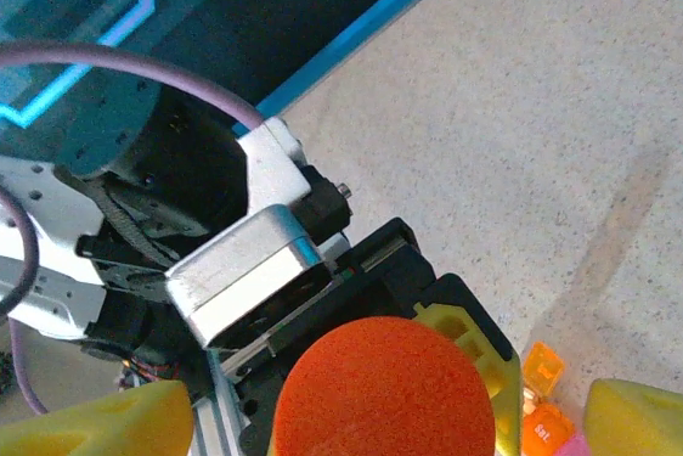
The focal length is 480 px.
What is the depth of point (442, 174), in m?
0.53
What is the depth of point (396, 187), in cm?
55.5
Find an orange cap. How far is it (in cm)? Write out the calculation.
Location: (384, 422)
Endpoints: (275, 415), (492, 415)
Apparent span = 492 - 275 = 217 px
True span ~ 4.8 cm
Depth = focal length * true span / apparent span = 480 * 4.8 / 217 = 10.6 cm
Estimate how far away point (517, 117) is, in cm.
52.2
